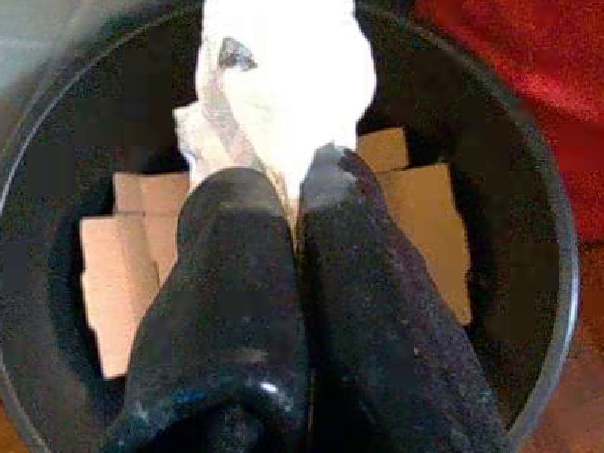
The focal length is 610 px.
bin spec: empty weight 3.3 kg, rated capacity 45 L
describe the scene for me The camera looks straight down into a round bin with cardboard pieces in the bottom. Two dark gripper fingers reach in from the bottom of the frame, next to a bright, crumpled-looking item at the top. Part of the surroundings shows around the rim.
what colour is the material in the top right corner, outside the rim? Red
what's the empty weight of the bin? 3.3 kg
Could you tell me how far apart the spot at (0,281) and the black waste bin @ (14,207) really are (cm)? Roughly 3.6 cm.
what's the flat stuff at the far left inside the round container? It's a piece of flattened cardboard.
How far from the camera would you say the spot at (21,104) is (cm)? Roughly 31.1 cm.
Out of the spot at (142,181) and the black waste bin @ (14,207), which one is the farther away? The spot at (142,181) is further.
